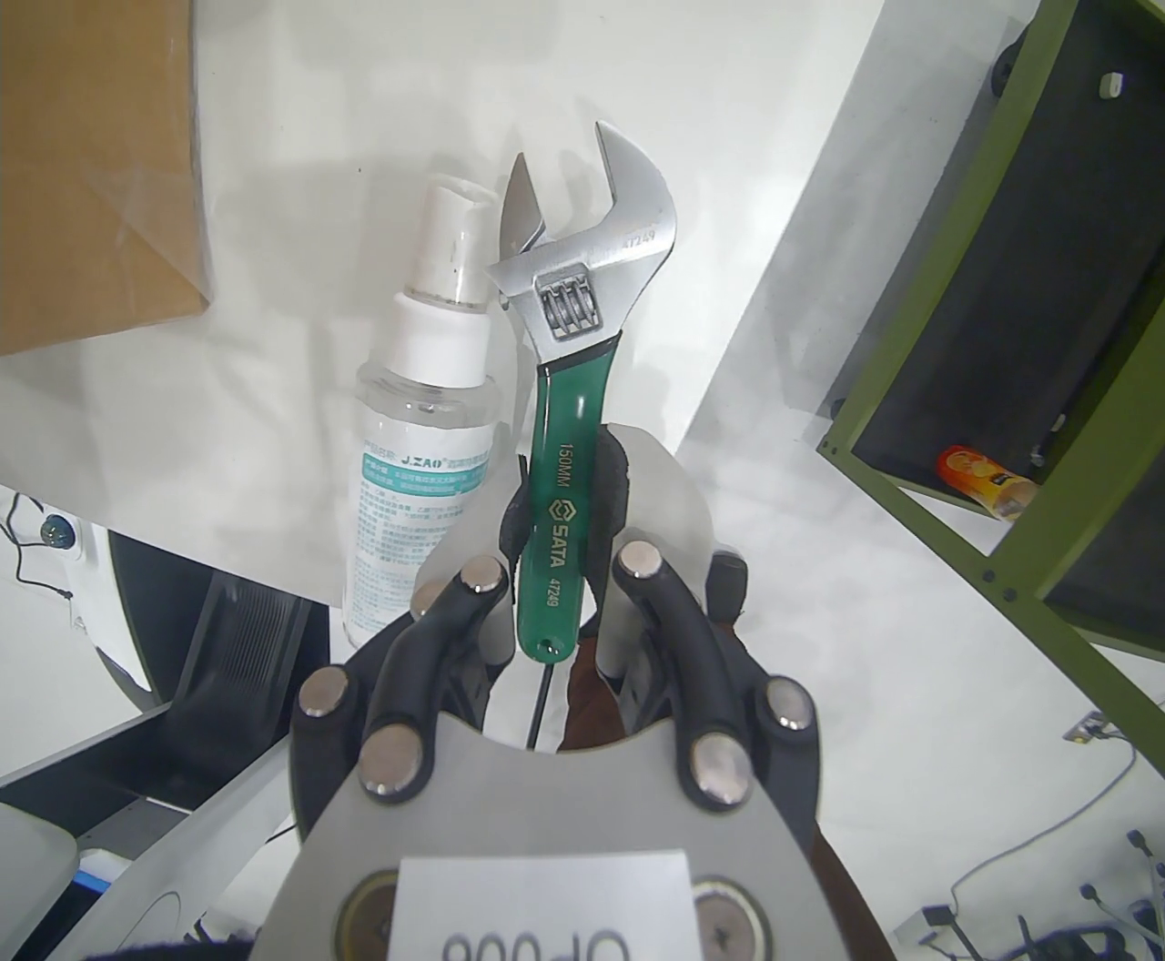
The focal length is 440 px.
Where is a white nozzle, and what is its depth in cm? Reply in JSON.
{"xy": [455, 235], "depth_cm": 10.4}
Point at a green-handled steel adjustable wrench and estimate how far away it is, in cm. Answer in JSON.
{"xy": [576, 288], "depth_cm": 10.7}
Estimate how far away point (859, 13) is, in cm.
9.2
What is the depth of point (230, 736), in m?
0.598
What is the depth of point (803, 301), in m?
0.671
